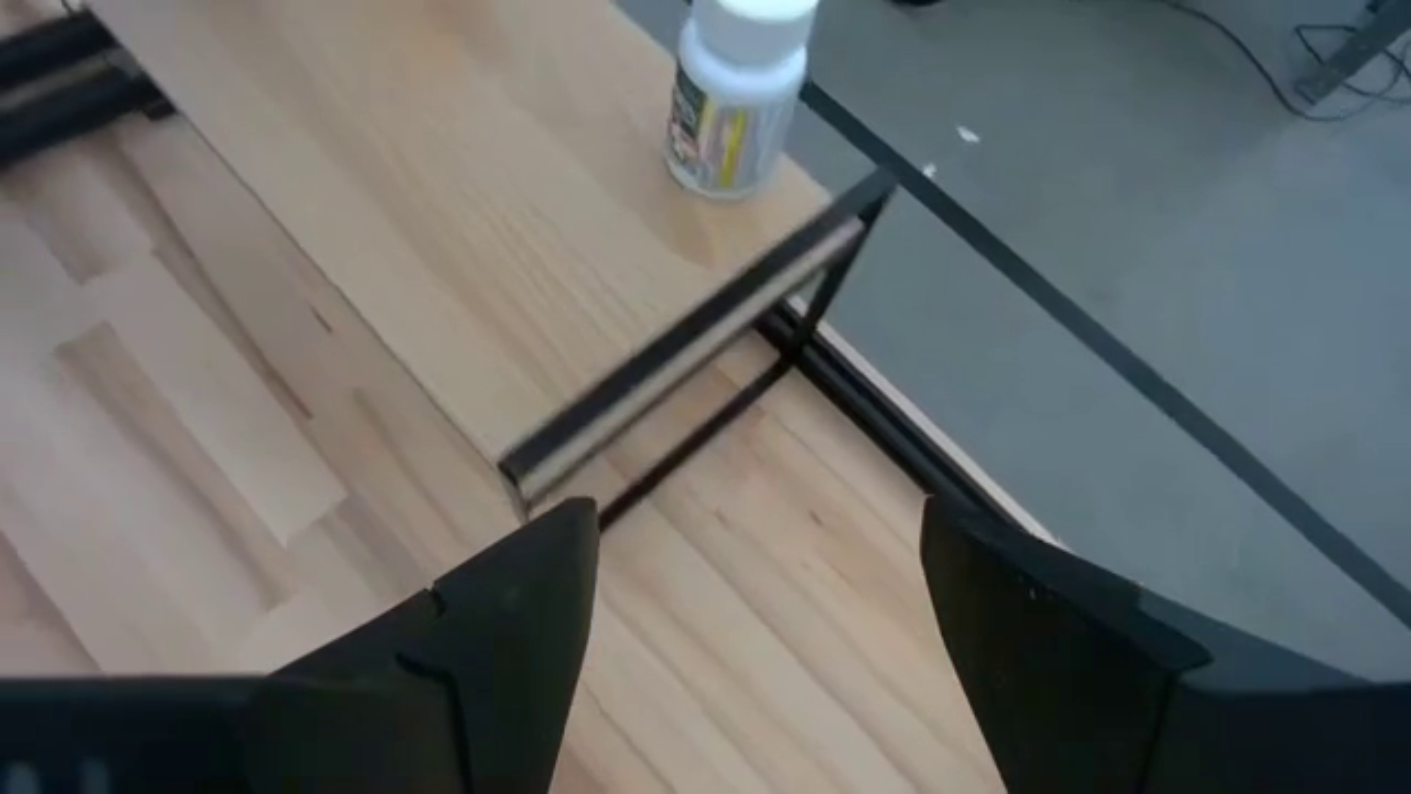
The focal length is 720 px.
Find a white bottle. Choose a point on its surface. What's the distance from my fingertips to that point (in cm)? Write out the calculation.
Where the fingertips would meet: pixel (770, 523), depth ≈ 10.9 cm
White bottle: pixel (741, 56), depth ≈ 25.0 cm
Ahead = object depth - fingertip depth = 25.0 - 10.9 = 14.1 cm
Right of the fingertips ≈ 0.4 cm
Down from the fingertips ≈ -13.9 cm
Straight-line distance = √(ahead² + right² + down²) = √(14.1² + 0.4² + (-13.9)²) = 19.8 cm
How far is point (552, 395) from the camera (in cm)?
27.7
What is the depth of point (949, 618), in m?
0.098
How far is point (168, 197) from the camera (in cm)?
44.8
